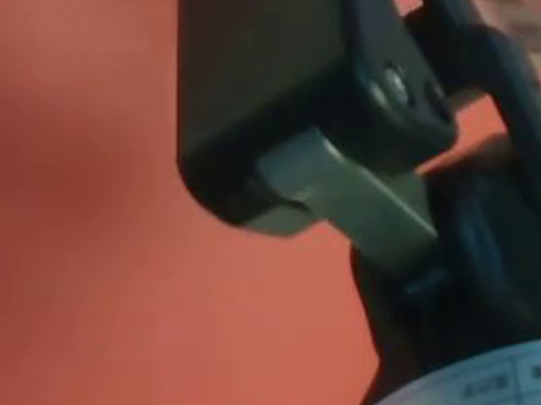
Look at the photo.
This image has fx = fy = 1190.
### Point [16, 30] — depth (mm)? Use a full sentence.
The depth of point [16, 30] is 321mm.

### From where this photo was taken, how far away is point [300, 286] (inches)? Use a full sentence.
Relative to the camera, point [300, 286] sits at a depth of 14.9in.

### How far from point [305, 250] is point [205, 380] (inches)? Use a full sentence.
The straight-line distance between point [205, 380] and point [305, 250] is 2.0in.

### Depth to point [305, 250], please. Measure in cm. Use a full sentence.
Point [305, 250] lies at roughly 37.6cm from the camera.

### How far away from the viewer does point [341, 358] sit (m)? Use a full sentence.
In this image, the depth of point [341, 358] is roughly 0.390m.

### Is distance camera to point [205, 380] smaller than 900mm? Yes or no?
Yes.

